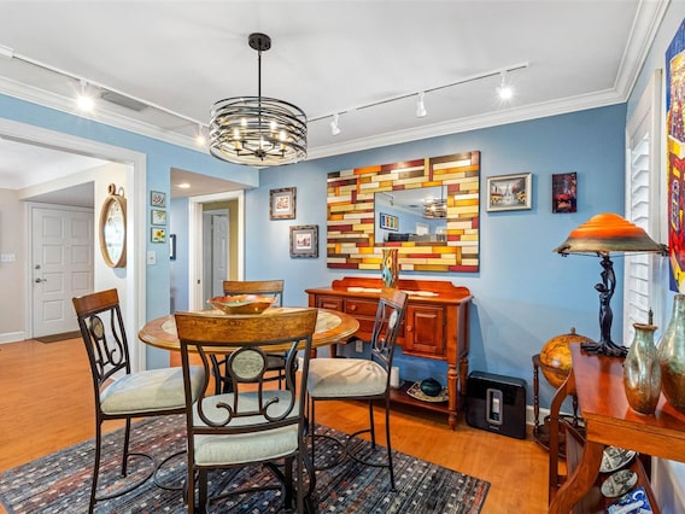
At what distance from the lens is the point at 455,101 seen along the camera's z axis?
270 cm

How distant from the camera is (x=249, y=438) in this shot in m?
1.38

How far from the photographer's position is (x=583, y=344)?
1.77 metres

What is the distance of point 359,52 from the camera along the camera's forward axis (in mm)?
2058

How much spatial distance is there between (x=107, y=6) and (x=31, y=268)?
5.46 m

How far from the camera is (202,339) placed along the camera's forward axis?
1277 mm

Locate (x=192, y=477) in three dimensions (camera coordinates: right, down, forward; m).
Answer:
(-0.55, 0.80, 1.28)

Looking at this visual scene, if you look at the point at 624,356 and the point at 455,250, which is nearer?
the point at 624,356

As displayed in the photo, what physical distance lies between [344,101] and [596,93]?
5.83ft

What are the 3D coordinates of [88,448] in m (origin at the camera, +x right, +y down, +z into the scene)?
(-1.68, 1.26, 2.30)

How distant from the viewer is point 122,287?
3.53 m

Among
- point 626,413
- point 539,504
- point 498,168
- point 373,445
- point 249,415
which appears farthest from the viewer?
point 498,168

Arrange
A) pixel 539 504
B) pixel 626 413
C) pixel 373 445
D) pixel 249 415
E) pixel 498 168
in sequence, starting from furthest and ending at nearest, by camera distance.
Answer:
1. pixel 498 168
2. pixel 373 445
3. pixel 539 504
4. pixel 249 415
5. pixel 626 413

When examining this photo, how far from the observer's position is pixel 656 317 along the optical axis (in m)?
1.70

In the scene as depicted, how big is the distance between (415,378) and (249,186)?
9.45 ft

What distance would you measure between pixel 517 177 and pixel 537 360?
1380 mm

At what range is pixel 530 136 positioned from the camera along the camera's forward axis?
2798 millimetres

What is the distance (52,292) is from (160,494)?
5.40 m

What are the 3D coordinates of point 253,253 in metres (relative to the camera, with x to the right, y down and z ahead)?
(-1.11, -0.04, 4.39)

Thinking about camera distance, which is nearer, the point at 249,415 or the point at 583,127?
the point at 249,415

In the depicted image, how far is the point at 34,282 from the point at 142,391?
5.38 m

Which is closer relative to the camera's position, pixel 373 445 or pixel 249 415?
pixel 249 415

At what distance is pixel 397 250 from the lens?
3156 mm
